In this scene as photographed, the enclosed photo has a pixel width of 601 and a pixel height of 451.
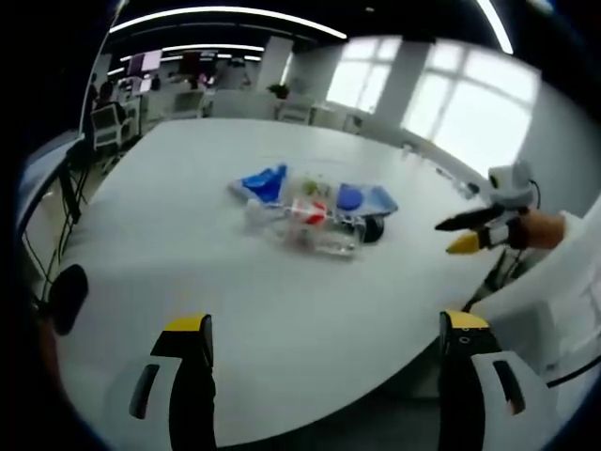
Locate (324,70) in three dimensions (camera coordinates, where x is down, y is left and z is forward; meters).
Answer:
(-3.794, -0.094, 3.606)

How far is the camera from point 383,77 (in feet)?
8.321

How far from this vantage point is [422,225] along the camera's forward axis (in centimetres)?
47.0

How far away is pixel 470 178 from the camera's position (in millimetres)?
1822

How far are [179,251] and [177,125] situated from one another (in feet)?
2.705

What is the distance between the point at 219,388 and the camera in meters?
0.119

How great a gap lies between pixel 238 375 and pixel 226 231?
200mm

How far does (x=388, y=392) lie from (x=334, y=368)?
6.8 cm

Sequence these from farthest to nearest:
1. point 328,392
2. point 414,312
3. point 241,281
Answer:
point 414,312
point 241,281
point 328,392

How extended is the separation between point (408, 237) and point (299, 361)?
1.111ft

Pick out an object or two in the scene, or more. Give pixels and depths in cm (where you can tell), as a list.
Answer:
- clear bottle (315, 235)
- blue wrapper (262, 186): 35.1 cm

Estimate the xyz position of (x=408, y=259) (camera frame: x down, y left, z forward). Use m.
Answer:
(0.053, -0.162, 0.342)

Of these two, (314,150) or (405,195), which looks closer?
(405,195)

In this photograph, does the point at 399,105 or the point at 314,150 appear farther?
the point at 399,105

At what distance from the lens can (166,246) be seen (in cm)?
21.4

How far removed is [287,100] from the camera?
261.9cm

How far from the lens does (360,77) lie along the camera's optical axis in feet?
9.688

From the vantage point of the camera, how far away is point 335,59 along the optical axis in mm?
3275
